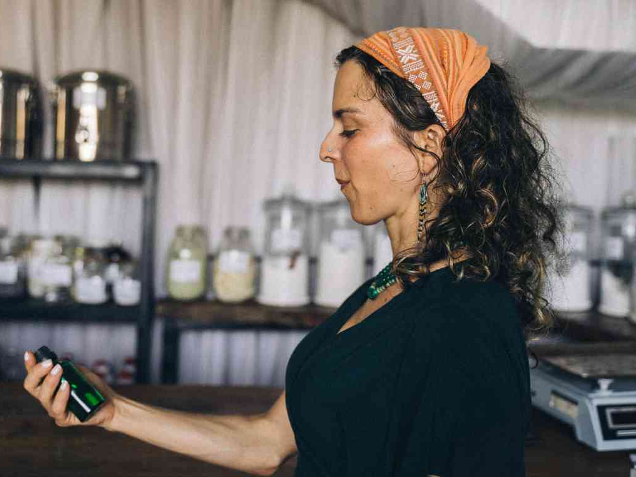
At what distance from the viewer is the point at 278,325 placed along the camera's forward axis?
7.22 feet

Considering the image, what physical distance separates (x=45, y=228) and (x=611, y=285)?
1.93 meters

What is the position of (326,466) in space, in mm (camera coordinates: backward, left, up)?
(-900, -11, -302)

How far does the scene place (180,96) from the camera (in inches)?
95.6

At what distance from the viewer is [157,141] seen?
7.97 feet

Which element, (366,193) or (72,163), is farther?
(72,163)

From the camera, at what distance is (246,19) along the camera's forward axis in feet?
7.99

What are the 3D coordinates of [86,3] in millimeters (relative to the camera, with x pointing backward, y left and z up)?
(-2367, 823, 834)

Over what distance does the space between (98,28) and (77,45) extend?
10 centimetres

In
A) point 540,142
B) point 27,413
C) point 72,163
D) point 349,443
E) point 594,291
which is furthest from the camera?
point 594,291

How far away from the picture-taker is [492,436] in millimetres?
732

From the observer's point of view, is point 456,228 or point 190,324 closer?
point 456,228

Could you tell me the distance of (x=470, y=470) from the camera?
73 centimetres

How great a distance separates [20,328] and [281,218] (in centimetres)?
104

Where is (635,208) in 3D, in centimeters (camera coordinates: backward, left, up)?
(-227, -103, 10)

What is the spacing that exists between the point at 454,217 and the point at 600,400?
61cm

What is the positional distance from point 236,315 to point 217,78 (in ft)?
2.94

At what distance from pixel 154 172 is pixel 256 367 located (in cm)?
87

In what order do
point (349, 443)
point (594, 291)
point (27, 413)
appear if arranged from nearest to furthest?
point (349, 443) < point (27, 413) < point (594, 291)

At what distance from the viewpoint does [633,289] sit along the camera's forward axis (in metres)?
2.01

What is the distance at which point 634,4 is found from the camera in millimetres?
1643

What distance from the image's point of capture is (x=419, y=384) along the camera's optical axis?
773 mm

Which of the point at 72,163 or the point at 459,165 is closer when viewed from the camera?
the point at 459,165
